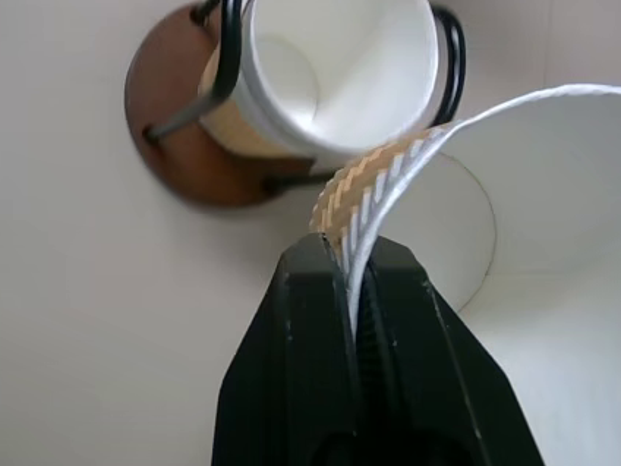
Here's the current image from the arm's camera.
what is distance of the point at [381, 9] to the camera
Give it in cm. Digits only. 22.7
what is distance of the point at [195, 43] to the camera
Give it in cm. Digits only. 29.4
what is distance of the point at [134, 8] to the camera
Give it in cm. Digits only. 29.3
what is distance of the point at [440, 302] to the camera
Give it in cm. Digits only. 7.1
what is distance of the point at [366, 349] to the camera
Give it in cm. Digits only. 7.2
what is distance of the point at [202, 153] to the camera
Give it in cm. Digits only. 29.5
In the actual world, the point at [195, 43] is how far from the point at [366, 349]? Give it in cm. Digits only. 25.8
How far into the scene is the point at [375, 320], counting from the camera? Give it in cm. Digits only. 7.0
